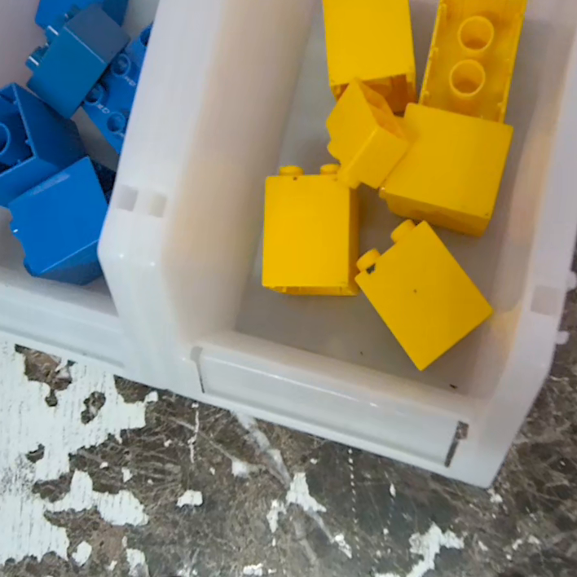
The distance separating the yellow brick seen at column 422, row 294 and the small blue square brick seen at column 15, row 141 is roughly 165 mm.
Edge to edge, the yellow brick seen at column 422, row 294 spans 31 mm.
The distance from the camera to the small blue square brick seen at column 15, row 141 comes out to 213 mm.
